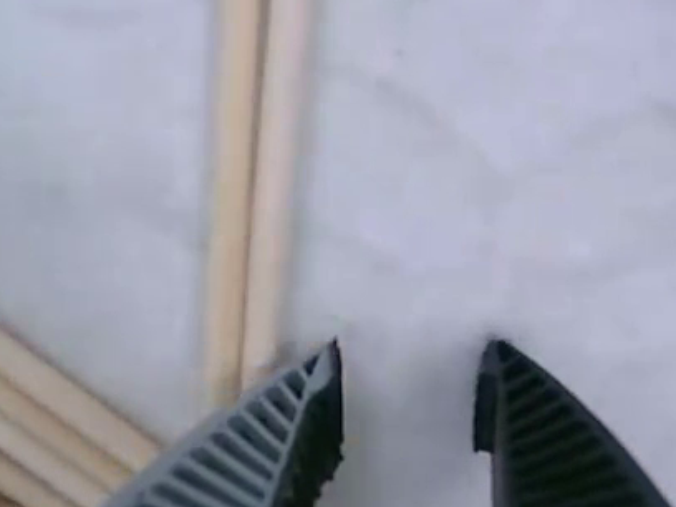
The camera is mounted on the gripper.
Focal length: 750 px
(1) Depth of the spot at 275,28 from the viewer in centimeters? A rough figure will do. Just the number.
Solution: 10
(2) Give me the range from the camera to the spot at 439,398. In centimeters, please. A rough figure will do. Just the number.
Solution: 13
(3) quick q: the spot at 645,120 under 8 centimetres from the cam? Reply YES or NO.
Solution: NO
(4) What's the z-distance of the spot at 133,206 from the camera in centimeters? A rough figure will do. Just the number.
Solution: 12
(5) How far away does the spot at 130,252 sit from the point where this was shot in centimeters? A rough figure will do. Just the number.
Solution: 13
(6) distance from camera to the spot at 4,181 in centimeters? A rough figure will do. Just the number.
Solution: 12
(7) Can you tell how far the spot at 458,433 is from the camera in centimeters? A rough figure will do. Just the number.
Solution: 13
